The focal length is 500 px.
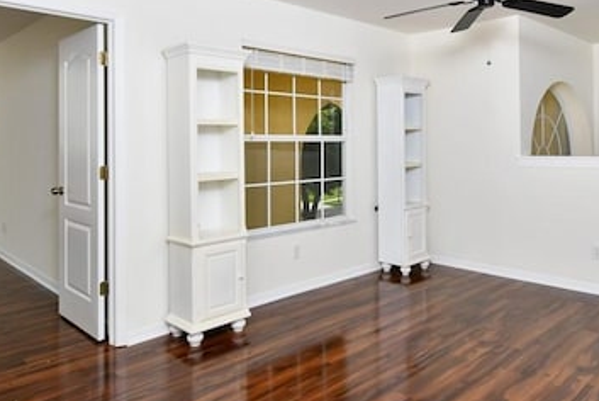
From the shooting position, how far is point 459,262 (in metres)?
5.18

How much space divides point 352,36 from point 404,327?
2.73 metres

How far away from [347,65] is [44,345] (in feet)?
10.9

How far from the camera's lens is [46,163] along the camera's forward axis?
4.75 metres

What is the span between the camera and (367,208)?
16.7 ft

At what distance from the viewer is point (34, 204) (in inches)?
200

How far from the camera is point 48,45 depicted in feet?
14.9

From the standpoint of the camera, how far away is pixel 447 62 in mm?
5053

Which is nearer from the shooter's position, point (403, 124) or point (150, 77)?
point (150, 77)

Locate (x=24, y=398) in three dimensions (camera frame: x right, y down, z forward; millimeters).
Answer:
(-1430, 1013, 2880)

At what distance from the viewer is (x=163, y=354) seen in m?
3.38

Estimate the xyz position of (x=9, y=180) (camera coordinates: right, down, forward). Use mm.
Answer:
(-3182, -249, 5746)

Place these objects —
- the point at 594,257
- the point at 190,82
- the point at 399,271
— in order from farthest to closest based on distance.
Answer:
the point at 399,271
the point at 594,257
the point at 190,82

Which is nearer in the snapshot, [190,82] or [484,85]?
[190,82]

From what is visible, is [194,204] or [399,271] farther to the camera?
[399,271]

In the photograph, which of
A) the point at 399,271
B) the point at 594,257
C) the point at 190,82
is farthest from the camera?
the point at 399,271

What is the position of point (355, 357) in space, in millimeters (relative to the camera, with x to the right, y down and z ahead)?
(356, 948, 3204)

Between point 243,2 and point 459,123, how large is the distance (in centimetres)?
254

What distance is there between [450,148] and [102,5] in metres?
3.55

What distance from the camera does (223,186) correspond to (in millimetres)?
3863

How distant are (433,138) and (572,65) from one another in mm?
1904

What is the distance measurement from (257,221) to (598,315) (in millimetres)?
2771

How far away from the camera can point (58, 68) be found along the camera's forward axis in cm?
409
